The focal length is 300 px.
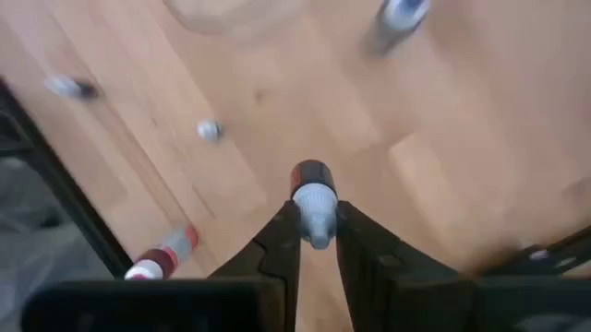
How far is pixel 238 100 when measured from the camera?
1.108 feet

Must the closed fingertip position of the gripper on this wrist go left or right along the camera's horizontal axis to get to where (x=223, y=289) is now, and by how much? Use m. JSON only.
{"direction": "left", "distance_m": 0.019}

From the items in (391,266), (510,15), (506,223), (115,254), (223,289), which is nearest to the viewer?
(223,289)

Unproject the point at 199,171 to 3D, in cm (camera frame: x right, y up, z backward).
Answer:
(-11.3, -0.5, -35.2)

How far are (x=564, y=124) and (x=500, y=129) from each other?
0.066m

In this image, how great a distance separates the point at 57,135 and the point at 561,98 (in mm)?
574

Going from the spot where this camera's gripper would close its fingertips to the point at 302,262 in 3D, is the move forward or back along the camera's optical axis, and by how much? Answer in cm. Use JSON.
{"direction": "back", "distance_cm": 4.8}

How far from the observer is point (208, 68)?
335 millimetres

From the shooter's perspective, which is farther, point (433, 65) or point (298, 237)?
point (433, 65)

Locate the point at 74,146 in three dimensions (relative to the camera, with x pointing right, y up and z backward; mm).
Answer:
(-268, 24, -358)

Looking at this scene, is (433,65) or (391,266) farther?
(433,65)

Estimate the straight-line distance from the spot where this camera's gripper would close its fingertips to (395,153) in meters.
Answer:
0.250

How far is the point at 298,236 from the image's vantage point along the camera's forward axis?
73 millimetres

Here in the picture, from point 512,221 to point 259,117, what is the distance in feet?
1.022

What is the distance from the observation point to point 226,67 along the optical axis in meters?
0.334

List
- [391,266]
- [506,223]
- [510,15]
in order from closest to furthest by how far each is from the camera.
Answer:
1. [391,266]
2. [510,15]
3. [506,223]

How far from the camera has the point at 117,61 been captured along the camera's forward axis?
34.0 centimetres

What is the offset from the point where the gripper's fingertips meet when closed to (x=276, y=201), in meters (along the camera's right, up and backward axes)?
(-0.034, -0.023, -0.243)

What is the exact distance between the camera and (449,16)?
1.024 feet

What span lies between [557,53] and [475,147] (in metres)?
0.124

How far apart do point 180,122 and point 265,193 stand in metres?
0.128

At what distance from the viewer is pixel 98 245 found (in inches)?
14.64

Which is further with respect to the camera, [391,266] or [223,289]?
[391,266]

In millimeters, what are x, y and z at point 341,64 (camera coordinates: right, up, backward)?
(49, 111, -326)

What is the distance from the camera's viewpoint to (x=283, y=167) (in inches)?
13.60

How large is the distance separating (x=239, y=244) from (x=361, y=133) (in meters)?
0.195

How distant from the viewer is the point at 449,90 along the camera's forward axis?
0.323m
